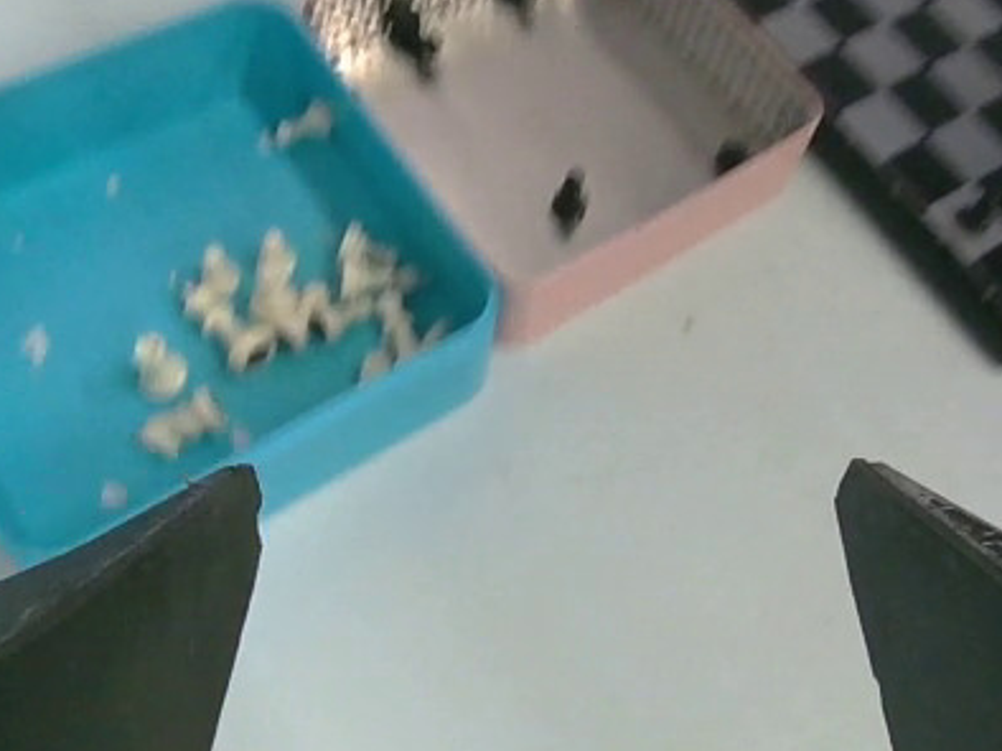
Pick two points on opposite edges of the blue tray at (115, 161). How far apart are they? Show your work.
True span ≈ 19.4 cm
Edge pixels: (73, 63), (289, 501)
Apparent span = √((289 − 73)² + (501 − 63)²) = 488 px
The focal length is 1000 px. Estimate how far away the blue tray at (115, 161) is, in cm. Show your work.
Distance = focal length × true span ÷ apparent span = 1000 × 19.4 ÷ 488 = 39.8 cm
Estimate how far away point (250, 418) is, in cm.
38.2
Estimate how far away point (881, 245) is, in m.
0.46
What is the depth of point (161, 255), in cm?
41.0
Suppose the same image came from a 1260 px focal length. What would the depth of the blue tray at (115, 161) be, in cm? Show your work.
Distance = focal length × true span ÷ apparent span = 1260 × 19.4 ÷ 488 = 50.1 cm
